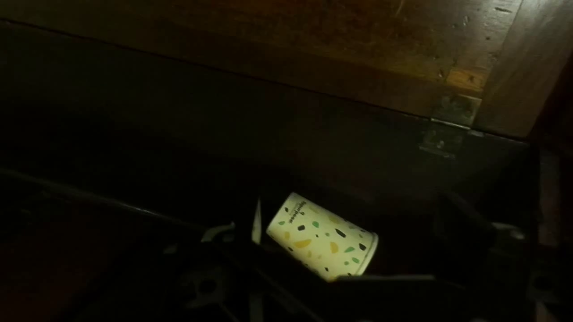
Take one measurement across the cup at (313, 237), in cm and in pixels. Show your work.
Physical span ~ 11.2 cm
Edges: (273, 217), (368, 265)
Span in pixels = sqrt((368 - 273)**2 + (265 - 217)**2) = 106 px
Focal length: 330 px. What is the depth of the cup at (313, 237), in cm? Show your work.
Depth = focal length * physical span / span in pixels = 330 * 11.2 / 106 = 34.9 cm
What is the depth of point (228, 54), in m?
0.37
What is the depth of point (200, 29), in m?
0.37
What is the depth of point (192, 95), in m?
0.40
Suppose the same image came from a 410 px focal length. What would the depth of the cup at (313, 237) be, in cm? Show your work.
Depth = focal length * physical span / span in pixels = 410 * 11.2 / 106 = 43.3 cm
